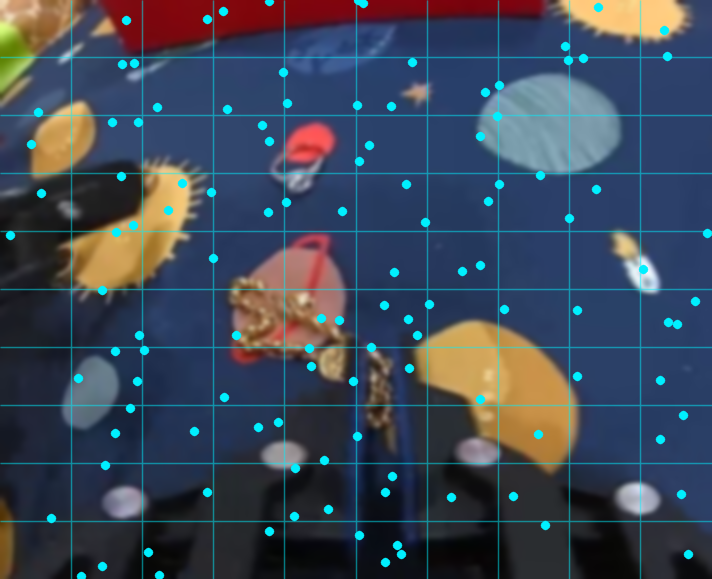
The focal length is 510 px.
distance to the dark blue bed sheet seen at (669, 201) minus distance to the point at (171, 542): 6.4 centimetres.
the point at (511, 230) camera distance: 14.2 centimetres.
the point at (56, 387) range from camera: 15.2 centimetres.
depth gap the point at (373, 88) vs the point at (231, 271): 2.9 centimetres.
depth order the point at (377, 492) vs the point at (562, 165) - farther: The point at (562, 165).
